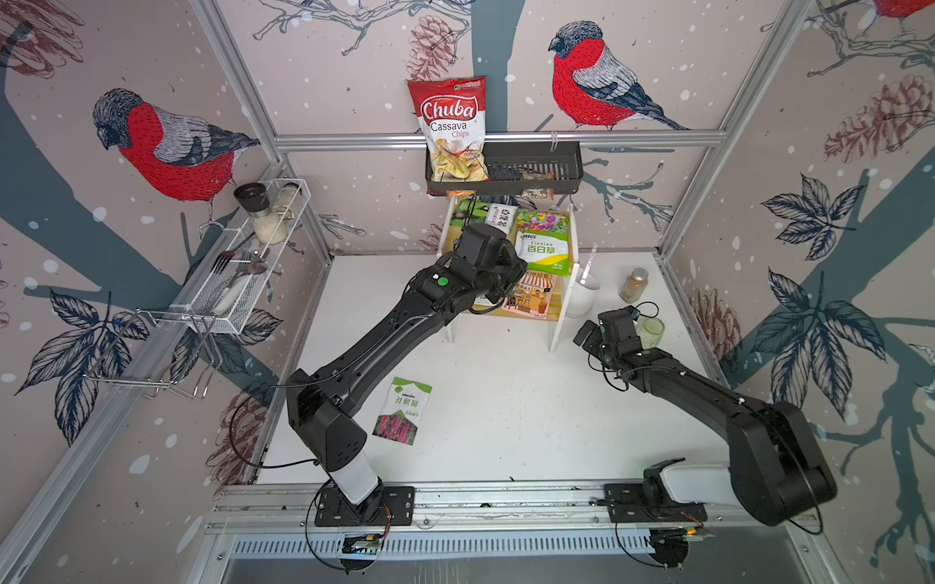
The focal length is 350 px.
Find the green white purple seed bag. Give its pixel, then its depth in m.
(405, 403), 0.888 m
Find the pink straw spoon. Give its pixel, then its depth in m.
(588, 268), 1.034 m
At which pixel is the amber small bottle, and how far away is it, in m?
(631, 289), 1.051 m
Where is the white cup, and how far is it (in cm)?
(584, 287), 92.2 cm
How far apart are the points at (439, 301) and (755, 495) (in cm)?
46.5
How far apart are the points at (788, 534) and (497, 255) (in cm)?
83.1
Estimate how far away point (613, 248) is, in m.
1.278
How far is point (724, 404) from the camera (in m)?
0.487
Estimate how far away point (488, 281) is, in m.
0.602
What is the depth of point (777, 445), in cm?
47.8
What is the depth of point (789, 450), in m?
0.464
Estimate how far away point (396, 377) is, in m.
0.940
